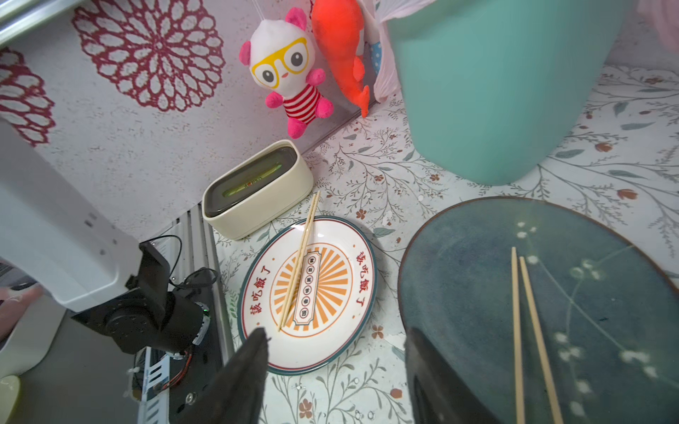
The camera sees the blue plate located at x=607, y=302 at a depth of 21 centimeters.
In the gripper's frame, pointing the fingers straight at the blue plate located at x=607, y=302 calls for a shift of 23 centimeters right and 7 centimeters down.
